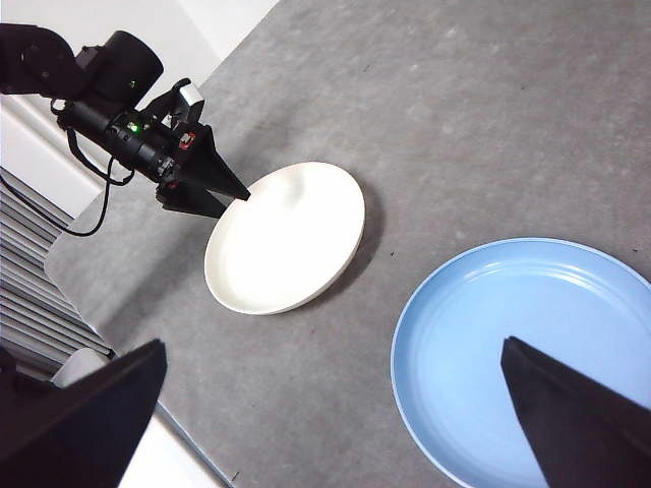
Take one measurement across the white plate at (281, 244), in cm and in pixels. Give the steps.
True size ≈ 19.5 cm
Edges: (217, 300), (353, 179)
Size in the image = √((353 − 217)² + (300 − 179)²) = 182 px
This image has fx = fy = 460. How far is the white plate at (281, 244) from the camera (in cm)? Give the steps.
Distance from the camera = focal length × true size / size in the image = 460 × 19.5 / 182 = 49.3 cm
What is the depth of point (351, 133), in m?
0.588
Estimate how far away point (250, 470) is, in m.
0.394
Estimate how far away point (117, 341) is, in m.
0.555
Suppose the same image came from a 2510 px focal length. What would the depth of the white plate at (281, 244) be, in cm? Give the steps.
Distance from the camera = focal length × true size / size in the image = 2510 × 19.5 / 182 = 268.9 cm
